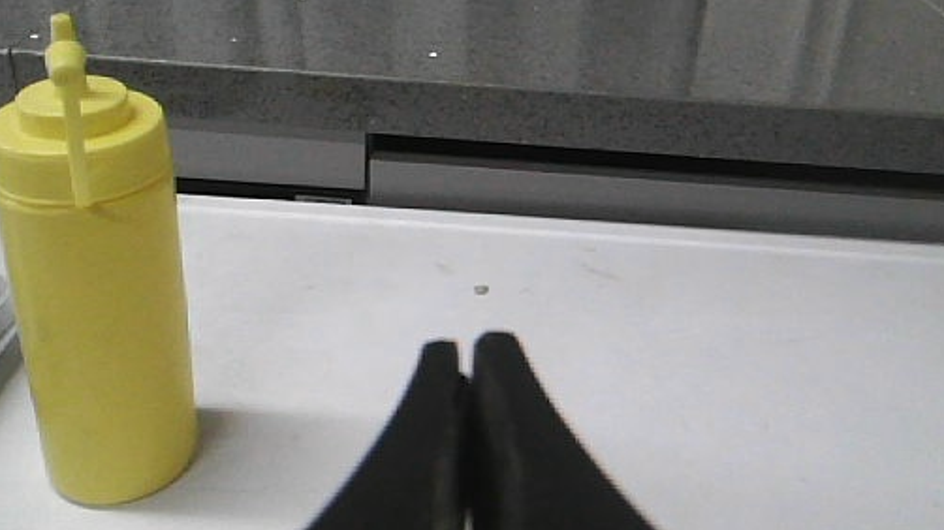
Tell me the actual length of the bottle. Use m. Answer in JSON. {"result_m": 0.196}
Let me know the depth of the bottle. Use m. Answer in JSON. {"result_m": 0.314}
